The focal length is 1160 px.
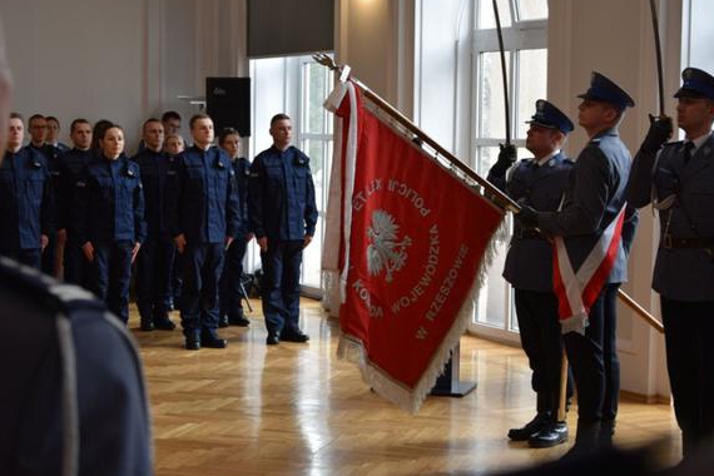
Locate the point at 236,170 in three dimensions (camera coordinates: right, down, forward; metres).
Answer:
(-0.90, -0.50, 8.67)

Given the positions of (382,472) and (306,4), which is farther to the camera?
(306,4)

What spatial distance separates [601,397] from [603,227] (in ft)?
2.30

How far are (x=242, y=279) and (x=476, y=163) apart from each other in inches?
99.1

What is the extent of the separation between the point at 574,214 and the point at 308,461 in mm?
1476

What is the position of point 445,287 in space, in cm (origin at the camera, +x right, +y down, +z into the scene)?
(38, 21, 498)

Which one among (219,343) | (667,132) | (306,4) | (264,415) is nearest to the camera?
(667,132)

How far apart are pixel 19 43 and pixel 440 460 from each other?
270 inches

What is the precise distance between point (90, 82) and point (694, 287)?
7573 mm

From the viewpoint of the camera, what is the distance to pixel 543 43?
7.52m

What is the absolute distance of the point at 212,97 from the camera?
33.1 feet

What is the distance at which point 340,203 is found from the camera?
5.00 metres

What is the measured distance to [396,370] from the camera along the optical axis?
16.4ft

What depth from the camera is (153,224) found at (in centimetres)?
856

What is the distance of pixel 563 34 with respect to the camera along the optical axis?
6.55m

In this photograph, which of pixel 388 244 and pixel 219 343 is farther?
pixel 219 343

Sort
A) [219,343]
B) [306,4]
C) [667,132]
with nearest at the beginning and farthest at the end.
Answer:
[667,132] → [219,343] → [306,4]

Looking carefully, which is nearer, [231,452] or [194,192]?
[231,452]

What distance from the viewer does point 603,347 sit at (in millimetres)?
4937

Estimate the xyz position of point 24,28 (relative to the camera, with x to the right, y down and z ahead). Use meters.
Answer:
(-2.94, -1.86, 10.26)

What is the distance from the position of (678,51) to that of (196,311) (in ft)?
11.7

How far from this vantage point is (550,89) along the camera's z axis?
21.8ft

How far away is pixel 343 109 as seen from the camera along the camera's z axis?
501 centimetres
